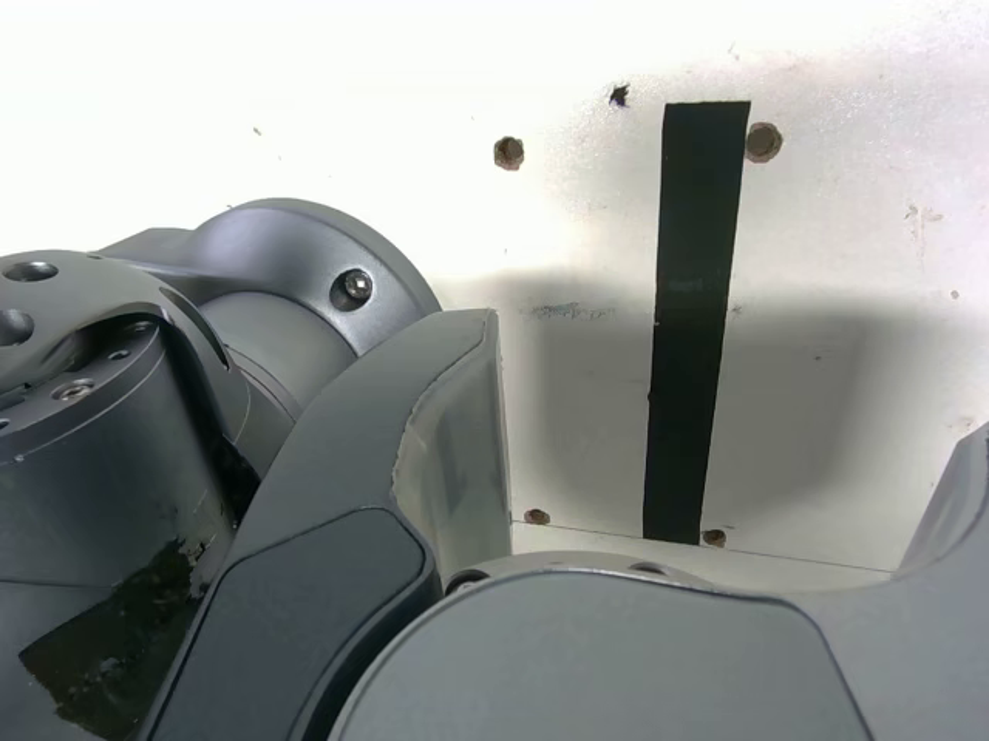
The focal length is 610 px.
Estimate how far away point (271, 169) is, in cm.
18.6
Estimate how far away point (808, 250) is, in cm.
15.8
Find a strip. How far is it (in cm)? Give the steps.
Position in the image: (694, 311)
Endpoints: (655, 316), (725, 324)
Apparent size = √((725 - 655)² + (324 - 316)²) = 70 px
Actual size ≈ 2.0 cm
Depth = focal length · actual size / apparent size = 610 · 2.0 / 70 = 17.4 cm
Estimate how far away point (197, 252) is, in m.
0.185
